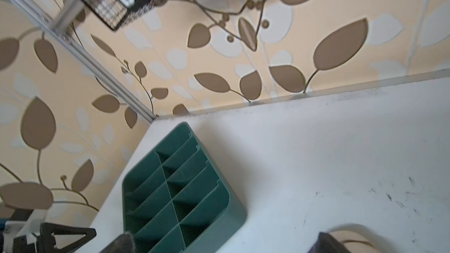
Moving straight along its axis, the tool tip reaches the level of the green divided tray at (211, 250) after 16 cm.
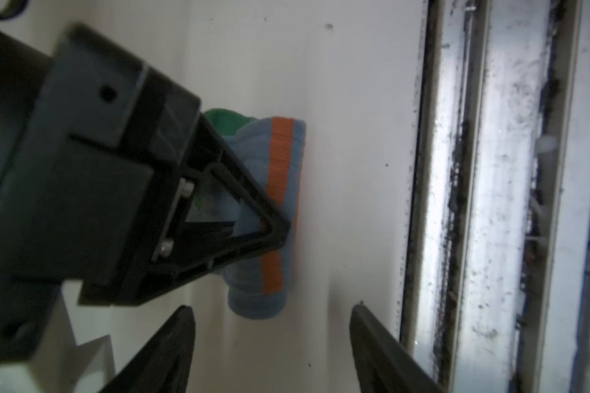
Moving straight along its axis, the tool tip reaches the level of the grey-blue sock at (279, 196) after 4 cm.
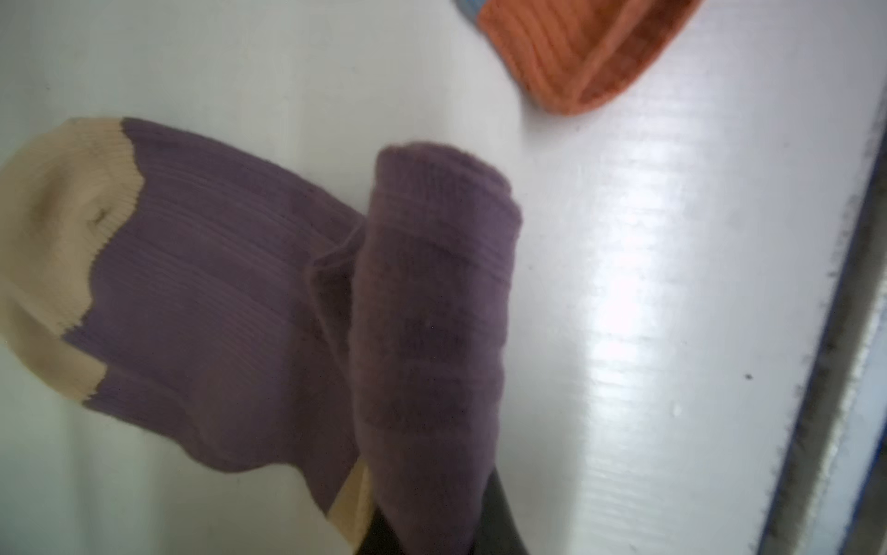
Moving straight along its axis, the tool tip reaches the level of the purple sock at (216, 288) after 3 cm.
